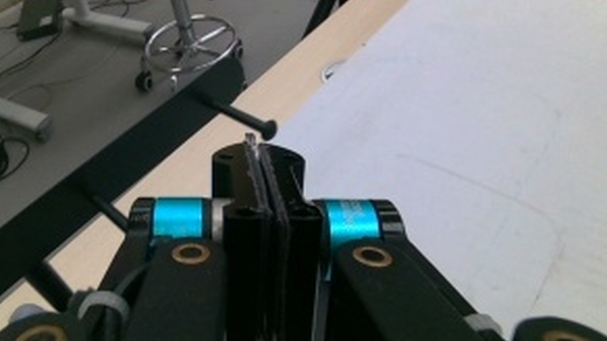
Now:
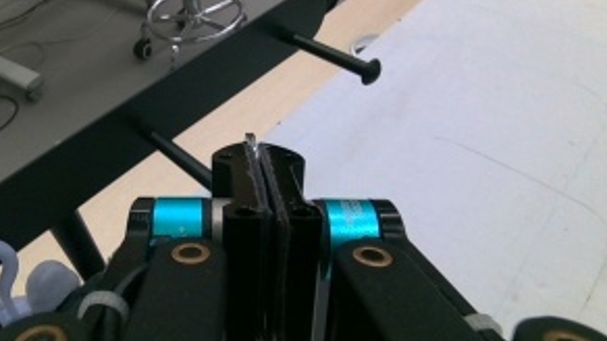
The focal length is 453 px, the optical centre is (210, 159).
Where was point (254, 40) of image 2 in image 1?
[179, 109]
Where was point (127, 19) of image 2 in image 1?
[128, 54]
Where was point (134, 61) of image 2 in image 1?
[136, 93]
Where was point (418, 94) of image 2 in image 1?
[381, 115]
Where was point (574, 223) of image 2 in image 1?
[525, 227]
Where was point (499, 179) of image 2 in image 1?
[456, 191]
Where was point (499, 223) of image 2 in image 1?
[456, 232]
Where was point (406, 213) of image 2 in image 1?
hidden
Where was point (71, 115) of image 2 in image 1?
[80, 151]
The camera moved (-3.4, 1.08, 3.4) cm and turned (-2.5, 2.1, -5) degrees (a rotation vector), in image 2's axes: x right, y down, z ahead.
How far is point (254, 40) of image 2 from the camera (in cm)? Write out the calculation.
In image 1: (179, 109)
Lens distortion: small
Corrected for the turn = (179, 109) rotated by (2.5, -2.1, 5) degrees = (167, 85)
Parallax in x = 167 - 254 = -87 px
Pixels from centre = 167 - 210 = -43 px
Depth = (focal length * move right - pixels from centre * move ahead) / parallax = (453 * (-3.4) - (-43) * 3.4) / (-87) = (-1540.2 - (-146.2)) / (-87) = -1394 / (-87) = 16.0 cm
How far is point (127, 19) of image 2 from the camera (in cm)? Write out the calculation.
In image 1: (128, 54)
Lens distortion: small
Corrected for the turn = (128, 54) rotated by (2.5, -2.1, 5) degrees = (120, 25)
Parallax in x = 120 - 127 = -7 px, too small to triangulate
Depth by eye: about 174.7 cm
